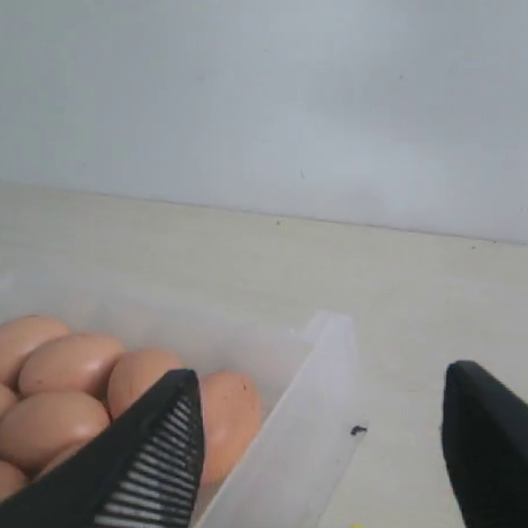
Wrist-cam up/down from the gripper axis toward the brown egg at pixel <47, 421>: Down
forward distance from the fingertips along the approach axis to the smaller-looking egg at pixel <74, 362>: 18 centimeters
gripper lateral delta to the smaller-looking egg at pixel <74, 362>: Left 13 centimeters
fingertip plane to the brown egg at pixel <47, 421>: 13 centimeters
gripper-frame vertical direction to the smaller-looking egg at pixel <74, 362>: Down
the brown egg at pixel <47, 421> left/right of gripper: Left
